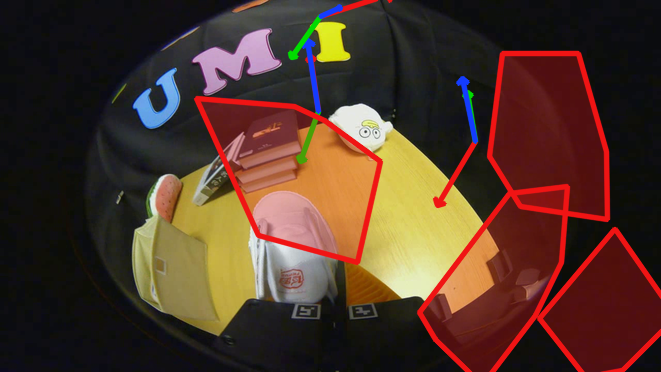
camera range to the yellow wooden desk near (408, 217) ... 13 in
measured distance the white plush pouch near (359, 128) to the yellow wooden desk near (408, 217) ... 11 in
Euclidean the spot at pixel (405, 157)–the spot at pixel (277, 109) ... 23 in
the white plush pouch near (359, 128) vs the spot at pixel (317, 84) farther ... the spot at pixel (317, 84)
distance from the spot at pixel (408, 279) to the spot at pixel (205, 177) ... 25 in
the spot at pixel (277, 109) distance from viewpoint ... 25 in
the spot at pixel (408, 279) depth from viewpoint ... 10 in
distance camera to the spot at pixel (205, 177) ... 17 in
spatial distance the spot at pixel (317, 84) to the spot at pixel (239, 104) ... 14 in
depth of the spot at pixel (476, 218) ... 11 in
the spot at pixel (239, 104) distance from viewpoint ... 21 in
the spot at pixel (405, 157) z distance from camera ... 18 in
